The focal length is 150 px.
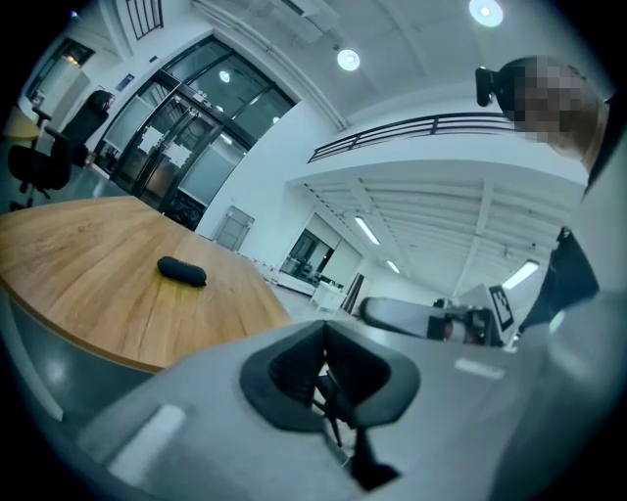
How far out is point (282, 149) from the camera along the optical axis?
3.141 meters

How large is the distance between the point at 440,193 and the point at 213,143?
4.480 metres

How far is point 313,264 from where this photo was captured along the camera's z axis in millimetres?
5137

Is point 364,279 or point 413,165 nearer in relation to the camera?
point 413,165

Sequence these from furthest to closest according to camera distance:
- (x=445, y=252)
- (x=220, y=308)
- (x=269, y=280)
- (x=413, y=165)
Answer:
1. (x=269, y=280)
2. (x=445, y=252)
3. (x=413, y=165)
4. (x=220, y=308)

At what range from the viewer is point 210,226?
8.938ft

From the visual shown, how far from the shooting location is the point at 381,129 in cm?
211.5

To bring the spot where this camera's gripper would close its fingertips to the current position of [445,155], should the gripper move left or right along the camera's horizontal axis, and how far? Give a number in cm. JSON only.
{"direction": "right", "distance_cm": 112.9}

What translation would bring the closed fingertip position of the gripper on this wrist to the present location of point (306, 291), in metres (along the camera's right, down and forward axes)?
(-0.491, 1.396, 4.669)

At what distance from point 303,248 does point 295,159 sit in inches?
103.43

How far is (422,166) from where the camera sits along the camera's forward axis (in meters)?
1.195

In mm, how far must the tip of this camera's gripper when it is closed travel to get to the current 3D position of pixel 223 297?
487

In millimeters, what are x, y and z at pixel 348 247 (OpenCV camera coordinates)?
(1067, -24, 5650)

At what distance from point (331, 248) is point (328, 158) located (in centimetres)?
330.1

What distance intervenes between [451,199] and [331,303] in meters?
3.782

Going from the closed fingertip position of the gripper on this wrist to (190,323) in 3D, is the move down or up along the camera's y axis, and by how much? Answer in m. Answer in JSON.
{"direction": "down", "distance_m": 0.121}

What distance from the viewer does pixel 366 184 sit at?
236.9 cm

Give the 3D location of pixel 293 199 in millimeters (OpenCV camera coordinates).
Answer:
(-697, -1246, 3636)

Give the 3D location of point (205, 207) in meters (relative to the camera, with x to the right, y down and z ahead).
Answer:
(-2.639, -0.912, 2.814)

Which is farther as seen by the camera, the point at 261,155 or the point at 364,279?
the point at 364,279

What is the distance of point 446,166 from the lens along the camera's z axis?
101.4cm

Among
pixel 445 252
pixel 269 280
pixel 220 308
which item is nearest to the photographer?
pixel 220 308

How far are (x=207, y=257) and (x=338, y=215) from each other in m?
3.967

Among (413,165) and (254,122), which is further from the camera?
(254,122)

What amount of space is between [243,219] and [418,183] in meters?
3.334

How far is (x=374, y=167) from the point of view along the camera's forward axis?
5.297 feet

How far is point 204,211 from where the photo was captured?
2785 millimetres
